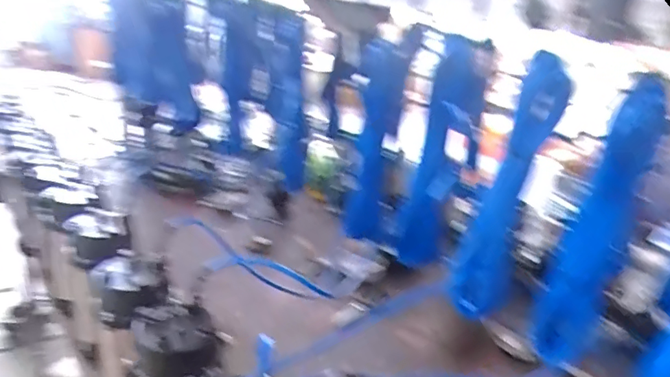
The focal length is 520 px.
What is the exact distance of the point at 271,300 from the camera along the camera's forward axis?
1163mm

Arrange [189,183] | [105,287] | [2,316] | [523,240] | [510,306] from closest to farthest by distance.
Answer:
[523,240] < [105,287] < [510,306] < [189,183] < [2,316]

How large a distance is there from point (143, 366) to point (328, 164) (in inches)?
42.26

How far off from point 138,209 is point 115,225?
5.5 cm

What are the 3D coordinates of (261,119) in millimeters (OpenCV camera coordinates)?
(-319, -299, 2244)

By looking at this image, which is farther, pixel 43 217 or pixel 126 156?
pixel 126 156

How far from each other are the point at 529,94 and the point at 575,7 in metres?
0.114

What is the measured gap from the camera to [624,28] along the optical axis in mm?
591

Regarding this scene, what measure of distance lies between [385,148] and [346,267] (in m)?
0.322

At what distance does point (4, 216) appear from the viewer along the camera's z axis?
212.4 cm

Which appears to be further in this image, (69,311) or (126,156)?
(126,156)

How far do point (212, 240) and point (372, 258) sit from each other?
20.72 inches

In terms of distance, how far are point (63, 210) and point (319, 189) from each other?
2.611 ft

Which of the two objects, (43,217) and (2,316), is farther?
(2,316)

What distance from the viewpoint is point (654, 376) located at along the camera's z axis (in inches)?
22.62

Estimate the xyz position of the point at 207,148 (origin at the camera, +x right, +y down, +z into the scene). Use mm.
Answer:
(-388, -123, 1568)

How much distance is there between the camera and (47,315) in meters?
2.009

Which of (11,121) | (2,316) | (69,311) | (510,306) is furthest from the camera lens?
(2,316)

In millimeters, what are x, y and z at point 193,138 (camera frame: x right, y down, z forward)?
(-414, -147, 1513)

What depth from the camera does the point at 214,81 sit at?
186.7 cm

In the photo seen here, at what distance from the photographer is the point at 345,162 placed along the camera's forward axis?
1.693 metres

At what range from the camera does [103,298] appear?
0.777 metres

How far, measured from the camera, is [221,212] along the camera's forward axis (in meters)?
1.536
